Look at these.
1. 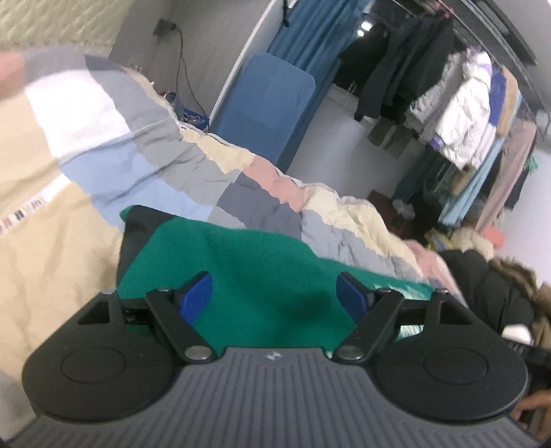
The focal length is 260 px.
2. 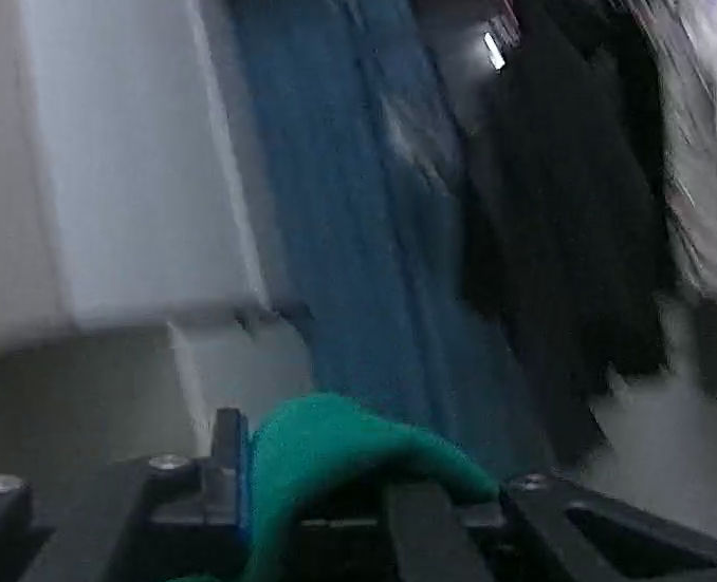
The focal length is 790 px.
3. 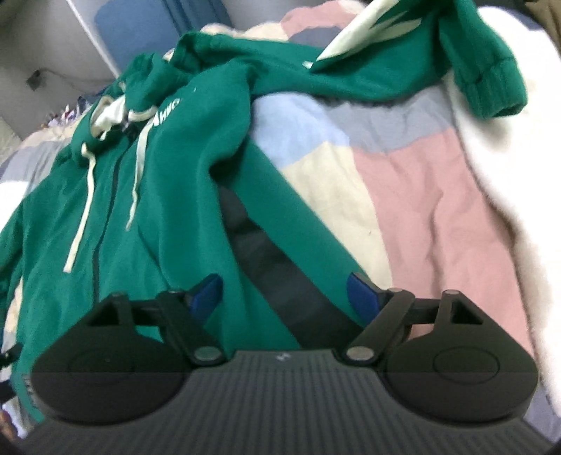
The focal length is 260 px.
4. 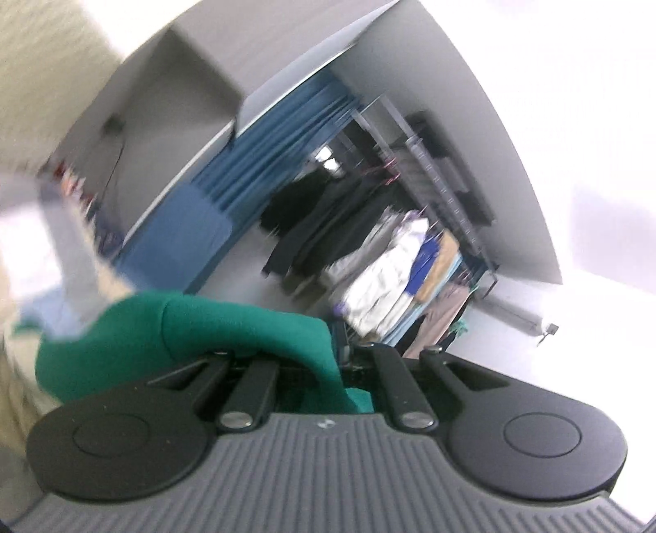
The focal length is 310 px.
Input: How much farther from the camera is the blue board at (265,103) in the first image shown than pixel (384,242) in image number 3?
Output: 101.2 cm.
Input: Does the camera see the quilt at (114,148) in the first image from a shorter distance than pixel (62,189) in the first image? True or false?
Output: False.
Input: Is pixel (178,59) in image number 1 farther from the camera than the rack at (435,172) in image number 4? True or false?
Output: False.
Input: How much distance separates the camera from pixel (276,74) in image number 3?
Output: 29.0 cm.
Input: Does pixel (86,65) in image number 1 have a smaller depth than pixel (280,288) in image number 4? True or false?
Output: True.
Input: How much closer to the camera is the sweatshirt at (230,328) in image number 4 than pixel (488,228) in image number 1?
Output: 141.9 cm.
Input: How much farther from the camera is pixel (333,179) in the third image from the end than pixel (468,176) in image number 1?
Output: 111.8 cm.
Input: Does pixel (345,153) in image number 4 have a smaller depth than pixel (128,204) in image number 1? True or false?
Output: False.
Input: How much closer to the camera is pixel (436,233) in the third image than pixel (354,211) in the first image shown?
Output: 54.2 cm.
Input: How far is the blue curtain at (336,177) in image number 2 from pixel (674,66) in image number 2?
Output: 113.0 cm.
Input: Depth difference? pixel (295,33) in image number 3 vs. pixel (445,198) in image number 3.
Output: 22.7 cm.
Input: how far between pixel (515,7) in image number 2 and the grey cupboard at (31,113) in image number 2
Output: 86.2 cm.
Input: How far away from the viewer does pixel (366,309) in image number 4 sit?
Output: 174.6 cm.
